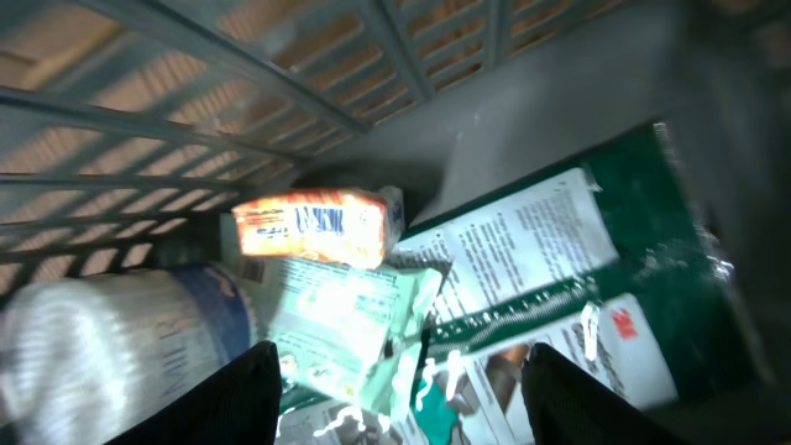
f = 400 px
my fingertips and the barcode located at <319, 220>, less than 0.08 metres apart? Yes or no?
no
